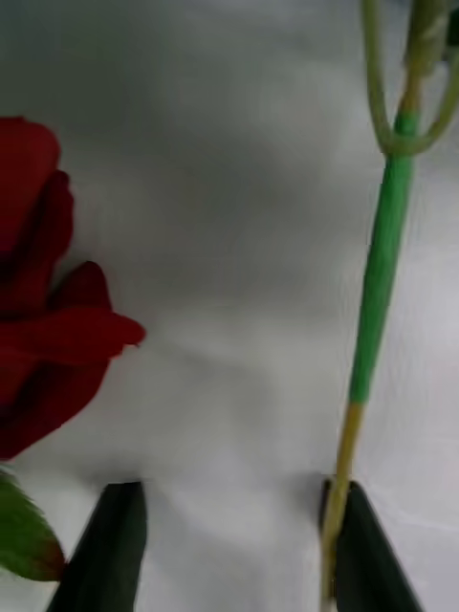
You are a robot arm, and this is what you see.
The distance from the camera to the spot at pixel (350,148) is 3.1 inches.
Of the spot at pixel (114,89) and the spot at pixel (64,534), the one farther from the camera is the spot at pixel (64,534).
Relative to the camera, the spot at pixel (201,185) sits at a depth of 3.3 inches.
